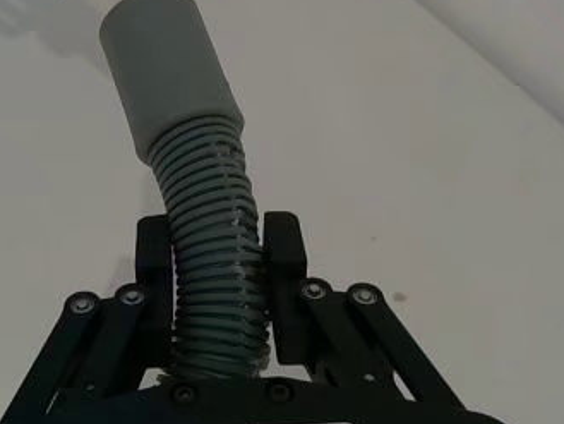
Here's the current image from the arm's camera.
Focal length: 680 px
Guess how far the point at column 163, row 236 is from the lens.
16.1 cm

Which lies at a shorter distance from the camera: the point at column 472, row 323 or the point at column 105, row 347?
The point at column 105, row 347

What's the distance from my viewpoint to the point at column 283, row 419?
11.3 cm

camera to the point at column 143, row 311 distance pls
14.8 cm

How far into the scene is the point at column 2, row 268, counting from the camera?
26.6 cm

